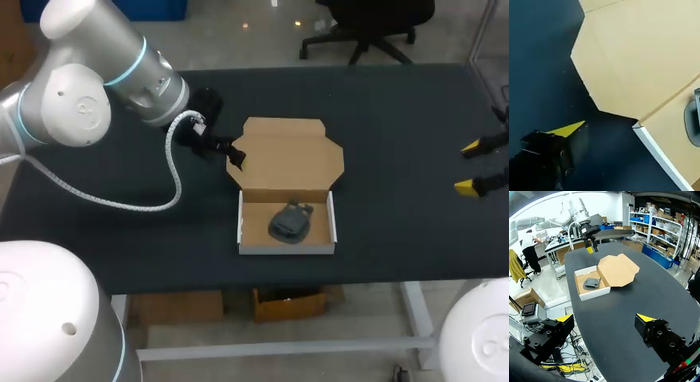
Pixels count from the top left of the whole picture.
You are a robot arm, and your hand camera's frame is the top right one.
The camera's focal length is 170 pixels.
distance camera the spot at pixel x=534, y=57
About 0.244 metres
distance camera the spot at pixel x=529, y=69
About 0.239 metres
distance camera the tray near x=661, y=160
About 0.206 metres
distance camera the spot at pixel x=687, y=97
About 0.251 metres
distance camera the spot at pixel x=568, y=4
About 0.270 metres
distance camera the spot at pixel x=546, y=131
About 0.223 metres
